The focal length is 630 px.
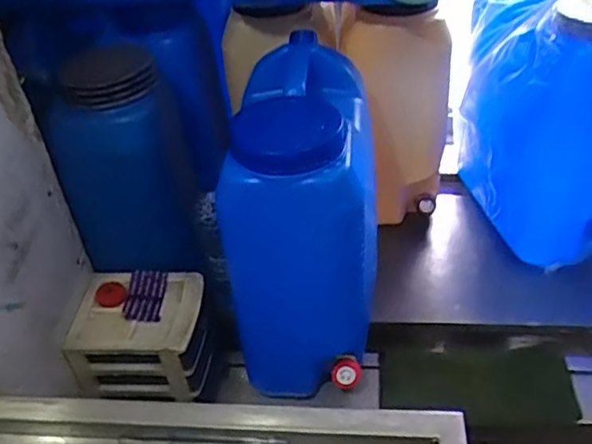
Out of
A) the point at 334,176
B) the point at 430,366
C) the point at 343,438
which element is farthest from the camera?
the point at 430,366

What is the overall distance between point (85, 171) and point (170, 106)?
0.154m

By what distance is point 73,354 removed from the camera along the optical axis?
2.739 feet

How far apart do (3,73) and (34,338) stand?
316mm

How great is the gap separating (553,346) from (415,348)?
222 millimetres

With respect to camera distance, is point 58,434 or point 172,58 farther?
point 172,58

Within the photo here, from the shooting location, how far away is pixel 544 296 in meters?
1.071

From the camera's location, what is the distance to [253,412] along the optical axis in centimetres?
61.3

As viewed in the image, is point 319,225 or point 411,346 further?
point 411,346

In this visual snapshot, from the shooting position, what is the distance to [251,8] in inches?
38.33

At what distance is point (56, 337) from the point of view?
82.0 cm

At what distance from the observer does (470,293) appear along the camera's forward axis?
1.100m

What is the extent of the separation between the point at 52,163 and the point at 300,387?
47.1 cm

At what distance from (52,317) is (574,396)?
73.7 centimetres

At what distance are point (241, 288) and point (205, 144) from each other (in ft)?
0.964

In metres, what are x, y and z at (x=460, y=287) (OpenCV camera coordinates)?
(0.292, 0.115, 1.104)

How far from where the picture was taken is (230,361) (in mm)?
971

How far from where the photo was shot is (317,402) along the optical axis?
3.076ft

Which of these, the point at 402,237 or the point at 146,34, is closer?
the point at 146,34

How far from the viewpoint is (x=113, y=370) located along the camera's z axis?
86.0 centimetres

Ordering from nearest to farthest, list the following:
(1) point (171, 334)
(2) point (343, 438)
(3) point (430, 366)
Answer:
(2) point (343, 438)
(1) point (171, 334)
(3) point (430, 366)

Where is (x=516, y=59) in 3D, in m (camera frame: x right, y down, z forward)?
(0.341, -0.252, 0.963)

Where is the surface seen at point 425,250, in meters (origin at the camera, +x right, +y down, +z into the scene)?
(0.245, 0.054, 1.180)
